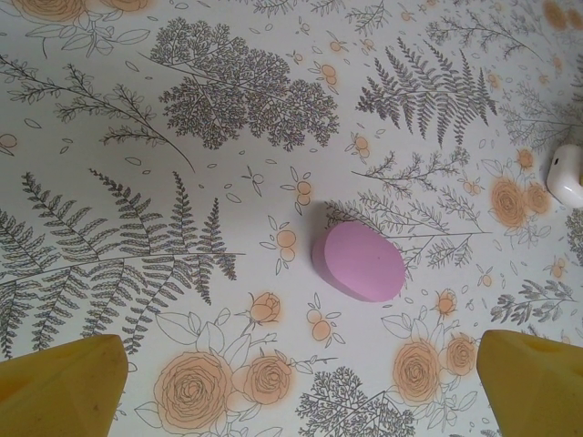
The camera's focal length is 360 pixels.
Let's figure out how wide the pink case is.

4.2cm.

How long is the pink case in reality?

6.0cm.

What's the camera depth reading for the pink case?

21.2cm.

